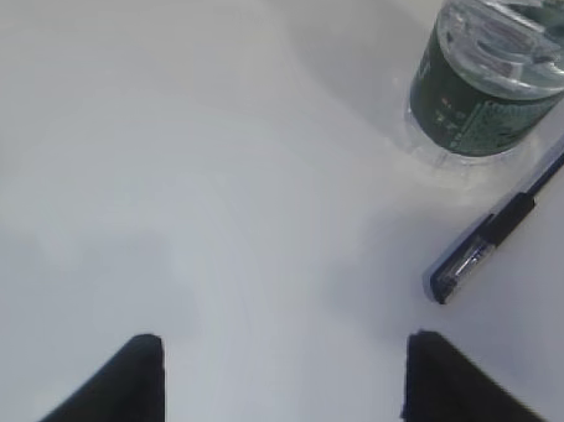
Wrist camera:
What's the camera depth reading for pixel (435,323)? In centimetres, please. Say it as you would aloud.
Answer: twenty-nine centimetres
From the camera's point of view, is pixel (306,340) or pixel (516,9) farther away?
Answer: pixel (306,340)
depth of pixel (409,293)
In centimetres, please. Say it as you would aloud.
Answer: twenty-nine centimetres
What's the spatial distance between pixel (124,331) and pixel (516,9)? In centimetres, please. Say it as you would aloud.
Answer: twenty-one centimetres
